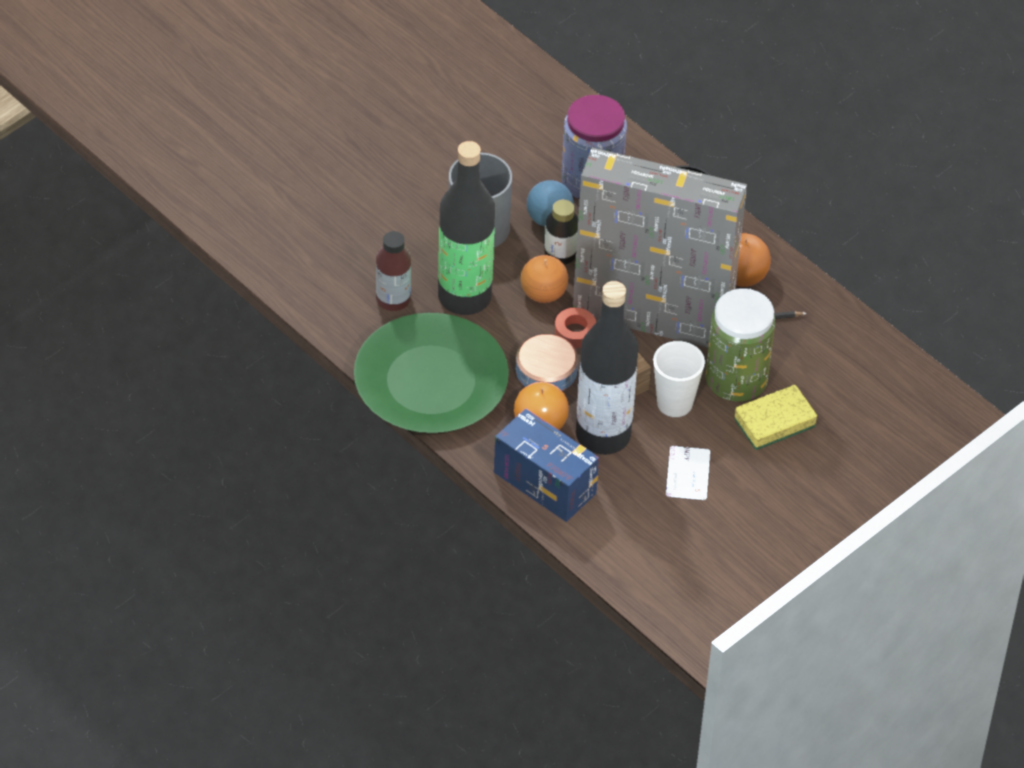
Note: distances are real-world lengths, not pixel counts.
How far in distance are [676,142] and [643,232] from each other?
1.534m

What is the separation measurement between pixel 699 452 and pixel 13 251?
5.653 feet

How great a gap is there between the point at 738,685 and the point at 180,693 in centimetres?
127.4

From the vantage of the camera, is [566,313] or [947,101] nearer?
[566,313]

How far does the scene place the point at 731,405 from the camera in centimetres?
527.2

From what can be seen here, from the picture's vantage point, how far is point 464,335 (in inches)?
209.44

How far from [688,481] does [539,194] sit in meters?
0.507

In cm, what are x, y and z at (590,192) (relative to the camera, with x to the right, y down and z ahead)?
(10.6, -25.8, 516.2)

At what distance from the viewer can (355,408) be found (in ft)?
20.704

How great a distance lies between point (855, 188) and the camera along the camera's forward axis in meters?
6.650

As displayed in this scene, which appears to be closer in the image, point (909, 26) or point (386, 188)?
point (386, 188)

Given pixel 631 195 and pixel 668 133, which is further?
pixel 668 133

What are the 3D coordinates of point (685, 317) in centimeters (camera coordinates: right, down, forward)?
(24.0, -9.2, 530.1)

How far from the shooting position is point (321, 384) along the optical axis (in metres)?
6.340

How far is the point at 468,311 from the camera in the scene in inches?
210.83

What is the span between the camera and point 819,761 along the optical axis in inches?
210.63

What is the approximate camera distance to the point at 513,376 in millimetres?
5294
